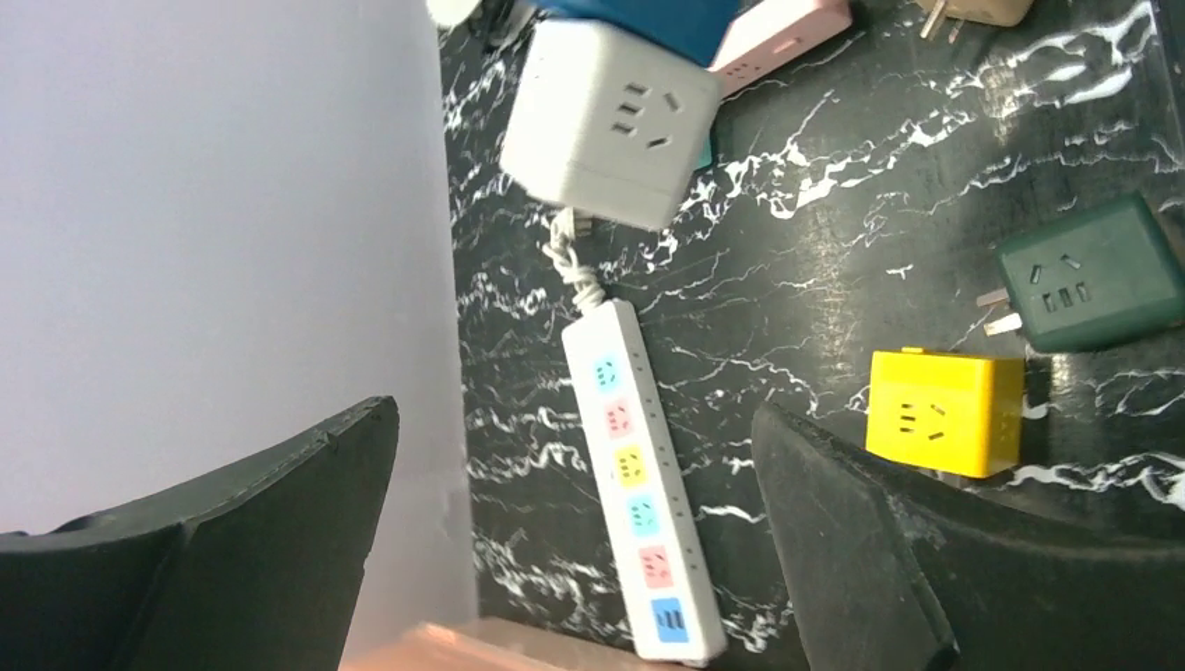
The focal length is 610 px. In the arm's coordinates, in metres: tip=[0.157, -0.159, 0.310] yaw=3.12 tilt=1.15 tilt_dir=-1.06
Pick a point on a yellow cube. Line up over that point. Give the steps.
Yellow cube: at (943, 397)
Spot straight below the gripper: (923, 385)
Gap right in the image ~ 0.009 m
Gap up in the image ~ -0.006 m
Image right, in the arm's axes = (cos(yaw), sin(yaw)) = (cos(3.12), sin(3.12)) = (-1.000, 0.022)
Image up, in the arm's axes = (-sin(yaw), cos(yaw)) = (-0.022, -1.000)
Move = gap right * image right + gap up * image up = 0.009 * (-1.000, 0.022) + (-0.006) * (-0.022, -1.000) = (-0.009, 0.006) m
New position = tip + move = (0.157, -0.159) + (-0.009, 0.006) = (0.148, -0.153) m
Distance to move = sqrt((-0.009)**2 + 0.006**2) = 0.011 m
Lined up before the move (within 0.02 m)? 0.011 < 0.02, so yes
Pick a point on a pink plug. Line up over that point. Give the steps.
Pink plug: at (783, 34)
Spot straight below the gripper: (923, 385)
Gap right in the image ~ -0.088 m
Gap up in the image ~ 0.226 m
Image right, in the arm's axes = (cos(yaw), sin(yaw)) = (cos(3.12), sin(3.12)) = (-1.000, 0.022)
Image up, in the arm's axes = (-sin(yaw), cos(yaw)) = (-0.022, -1.000)
Move = gap right * image right + gap up * image up = -0.088 * (-1.000, 0.022) + 0.226 * (-0.022, -1.000) = (0.083, -0.228) m
New position = tip + move = (0.157, -0.159) + (0.083, -0.228) = (0.240, -0.387) m
Distance to move = sqrt(0.083**2 + (-0.228)**2) = 0.243 m
Lined up before the move (within 0.02 m)? 0.243 >= 0.02, so no
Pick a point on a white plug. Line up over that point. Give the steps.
White plug: at (615, 104)
Spot straight below the gripper: (923, 385)
Gap right in the image ~ -0.022 m
Gap up in the image ~ 0.095 m
Image right, in the arm's axes = (cos(yaw), sin(yaw)) = (cos(3.12), sin(3.12)) = (-1.000, 0.022)
Image up, in the arm's axes = (-sin(yaw), cos(yaw)) = (-0.022, -1.000)
Move = gap right * image right + gap up * image up = -0.022 * (-1.000, 0.022) + 0.095 * (-0.022, -1.000) = (0.020, -0.095) m
New position = tip + move = (0.157, -0.159) + (0.020, -0.095) = (0.177, -0.254) m
Distance to move = sqrt(0.020**2 + (-0.095)**2) = 0.097 m
Lined up before the move (within 0.02 m)? 0.097 >= 0.02, so no
